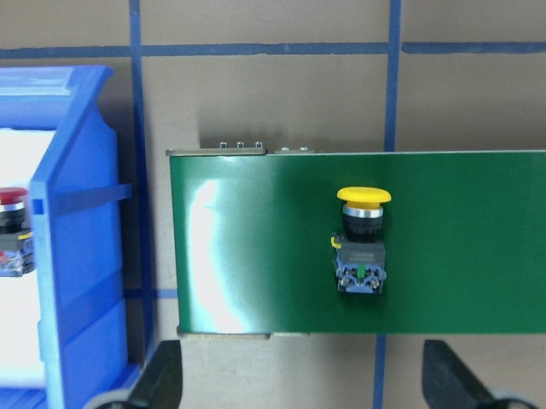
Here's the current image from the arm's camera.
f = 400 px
<question>Should I tell a person facing the camera to turn to their right from the red cap at (10, 195) to find the yellow button at (364, 198)?</question>
<answer>no</answer>
<question>Suppose the red cap at (10, 195) and the yellow button at (364, 198) trade spots. Would the red cap at (10, 195) then be the one farther left in the image?</question>
<answer>no</answer>
